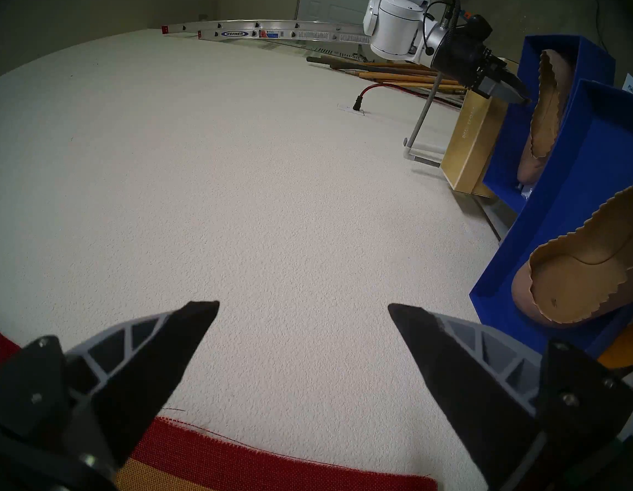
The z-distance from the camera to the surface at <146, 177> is 48.2 centimetres.
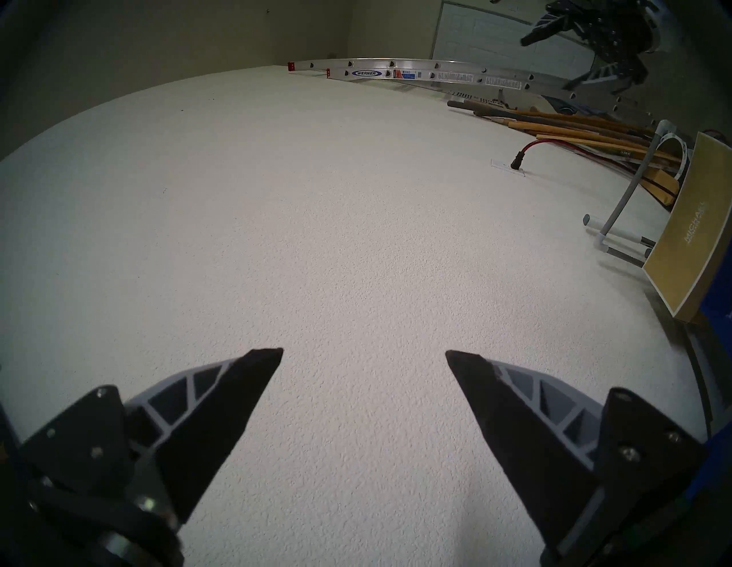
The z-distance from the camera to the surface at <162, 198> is 48.3 centimetres.
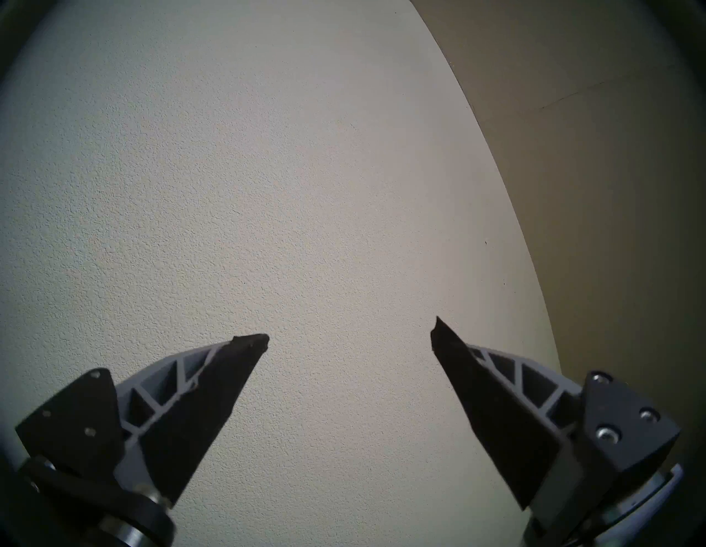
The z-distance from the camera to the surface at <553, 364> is 160.3 centimetres.
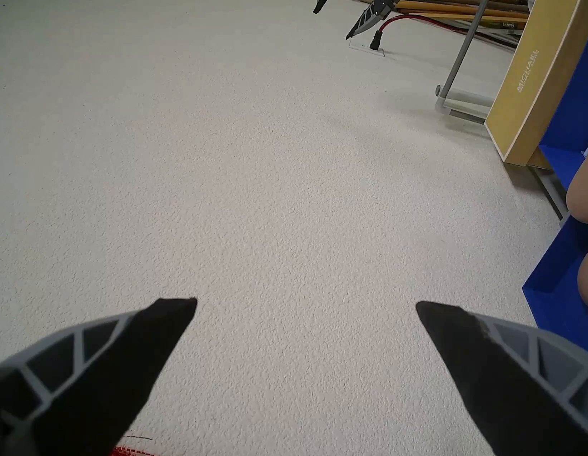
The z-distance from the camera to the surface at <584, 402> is 5.4 centimetres.
